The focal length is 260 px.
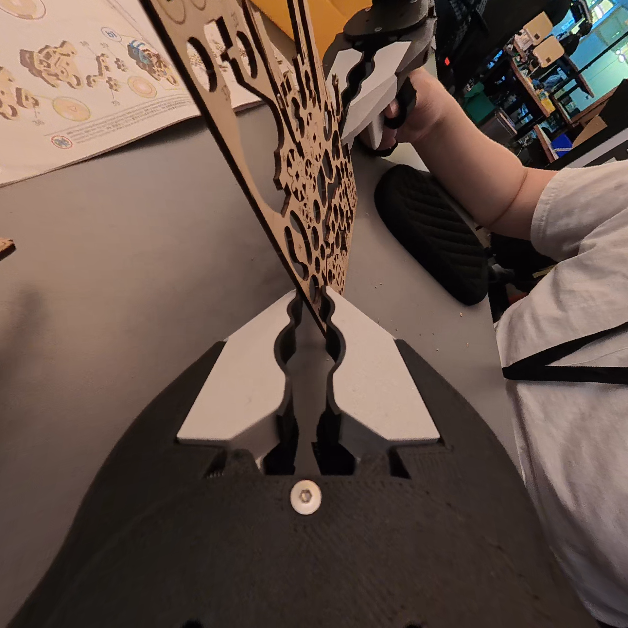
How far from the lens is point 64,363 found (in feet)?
0.347

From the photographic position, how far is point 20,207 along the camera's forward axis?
0.380ft

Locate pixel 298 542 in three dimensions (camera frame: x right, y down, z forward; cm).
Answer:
(-0.3, 3.9, 4.5)

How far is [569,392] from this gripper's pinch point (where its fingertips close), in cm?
27.4

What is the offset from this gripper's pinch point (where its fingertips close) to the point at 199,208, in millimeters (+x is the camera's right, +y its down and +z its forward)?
(-71, -51, 11)

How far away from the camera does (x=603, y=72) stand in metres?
4.049

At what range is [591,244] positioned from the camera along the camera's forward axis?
302 mm

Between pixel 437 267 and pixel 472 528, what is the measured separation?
0.275 metres

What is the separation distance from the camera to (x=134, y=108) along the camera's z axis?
15.8cm

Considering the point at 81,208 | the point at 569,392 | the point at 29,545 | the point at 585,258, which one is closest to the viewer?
the point at 29,545

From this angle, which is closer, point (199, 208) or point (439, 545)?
point (439, 545)

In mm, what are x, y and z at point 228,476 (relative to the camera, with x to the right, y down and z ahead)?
(-18, 33, 54)

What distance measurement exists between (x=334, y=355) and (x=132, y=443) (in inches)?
2.72

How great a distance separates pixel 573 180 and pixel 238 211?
0.418 m

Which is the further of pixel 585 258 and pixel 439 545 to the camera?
pixel 585 258

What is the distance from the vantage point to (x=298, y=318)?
4.87 inches

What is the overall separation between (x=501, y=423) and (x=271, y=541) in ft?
0.979

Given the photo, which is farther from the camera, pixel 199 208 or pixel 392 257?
pixel 392 257

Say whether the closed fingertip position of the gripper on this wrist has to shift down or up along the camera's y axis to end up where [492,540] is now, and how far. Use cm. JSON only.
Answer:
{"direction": "down", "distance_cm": 5.3}

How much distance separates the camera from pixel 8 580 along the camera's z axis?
3.19 inches

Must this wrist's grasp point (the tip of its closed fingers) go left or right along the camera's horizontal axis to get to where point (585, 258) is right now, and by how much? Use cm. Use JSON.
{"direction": "right", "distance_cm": 30.7}

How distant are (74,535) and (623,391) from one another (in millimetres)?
352

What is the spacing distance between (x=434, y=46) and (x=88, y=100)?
1270mm

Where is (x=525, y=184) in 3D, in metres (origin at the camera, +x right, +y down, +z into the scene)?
(0.294, -0.179, 0.365)

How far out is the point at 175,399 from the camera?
0.074 metres

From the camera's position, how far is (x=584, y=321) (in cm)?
26.8

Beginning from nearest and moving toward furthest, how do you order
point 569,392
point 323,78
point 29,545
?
point 29,545 → point 323,78 → point 569,392
